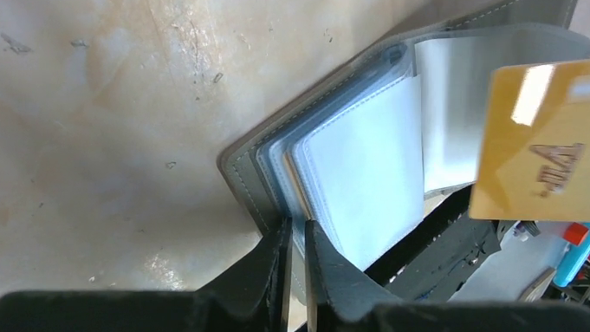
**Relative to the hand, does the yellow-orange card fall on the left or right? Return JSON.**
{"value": "right"}

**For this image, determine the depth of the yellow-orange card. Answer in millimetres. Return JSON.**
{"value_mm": 124}

